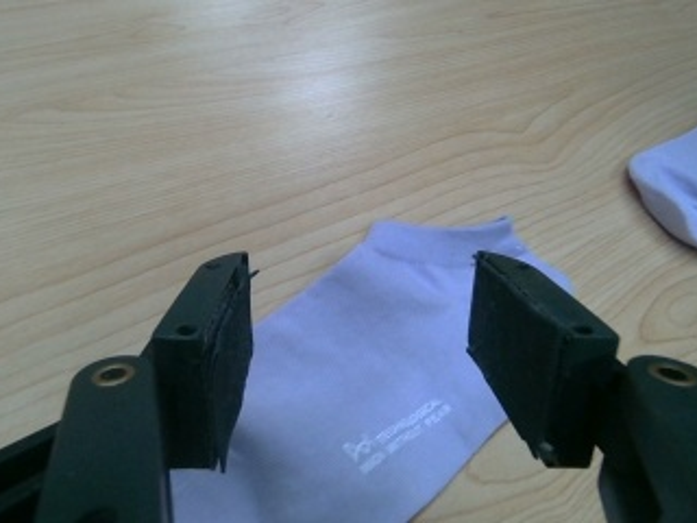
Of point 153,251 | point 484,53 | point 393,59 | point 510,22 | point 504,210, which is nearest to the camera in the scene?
point 153,251

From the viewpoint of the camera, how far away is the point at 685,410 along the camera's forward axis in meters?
0.062

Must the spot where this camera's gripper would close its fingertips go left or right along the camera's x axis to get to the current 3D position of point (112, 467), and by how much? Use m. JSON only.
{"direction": "left", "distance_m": 0.028}

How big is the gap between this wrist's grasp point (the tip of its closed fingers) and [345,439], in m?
0.065

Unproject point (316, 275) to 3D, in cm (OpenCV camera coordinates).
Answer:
(-1.3, 0.6, 19.3)

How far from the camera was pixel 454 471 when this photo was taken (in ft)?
0.515

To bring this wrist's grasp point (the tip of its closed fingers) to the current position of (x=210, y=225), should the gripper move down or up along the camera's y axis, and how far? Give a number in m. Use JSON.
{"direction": "up", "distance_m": 0.023}

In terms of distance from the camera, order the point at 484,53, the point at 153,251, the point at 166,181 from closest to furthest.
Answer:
the point at 153,251, the point at 166,181, the point at 484,53

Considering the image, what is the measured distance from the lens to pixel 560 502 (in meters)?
0.158

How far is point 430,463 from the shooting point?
6.19 inches

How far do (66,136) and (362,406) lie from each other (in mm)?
184

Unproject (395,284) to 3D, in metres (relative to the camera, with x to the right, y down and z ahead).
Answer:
(0.018, 0.009, 0.185)

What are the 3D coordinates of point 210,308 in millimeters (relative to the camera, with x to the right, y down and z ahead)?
(-23, 8, 79)

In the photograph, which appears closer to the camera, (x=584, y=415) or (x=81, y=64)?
(x=584, y=415)

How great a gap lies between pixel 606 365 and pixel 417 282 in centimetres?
12.0

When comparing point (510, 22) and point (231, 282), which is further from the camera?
point (510, 22)

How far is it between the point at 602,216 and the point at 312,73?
0.173 m

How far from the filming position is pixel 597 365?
7.3 cm

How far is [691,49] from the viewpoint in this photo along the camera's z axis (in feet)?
1.179

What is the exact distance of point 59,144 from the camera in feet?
0.691

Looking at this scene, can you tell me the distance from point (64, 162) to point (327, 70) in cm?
15.2

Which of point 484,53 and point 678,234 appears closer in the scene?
point 678,234

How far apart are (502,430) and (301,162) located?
14.4 cm

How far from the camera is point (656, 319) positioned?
0.684ft

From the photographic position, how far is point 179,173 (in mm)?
212

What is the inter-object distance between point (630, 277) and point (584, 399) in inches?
6.76

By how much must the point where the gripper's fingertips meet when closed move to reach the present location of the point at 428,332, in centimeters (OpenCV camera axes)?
(2.9, 2.0, 7.1)
